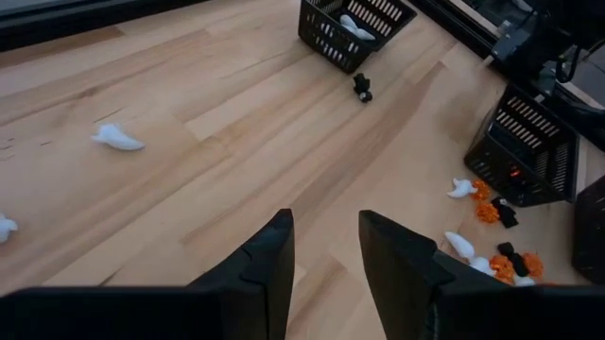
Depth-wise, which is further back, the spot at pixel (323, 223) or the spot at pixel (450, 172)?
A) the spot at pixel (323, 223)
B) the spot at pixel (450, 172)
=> B
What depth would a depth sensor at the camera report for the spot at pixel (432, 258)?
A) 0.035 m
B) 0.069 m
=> B
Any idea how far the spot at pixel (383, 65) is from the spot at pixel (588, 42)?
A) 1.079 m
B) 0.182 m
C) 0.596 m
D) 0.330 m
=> D
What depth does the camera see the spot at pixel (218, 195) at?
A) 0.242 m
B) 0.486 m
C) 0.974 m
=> A
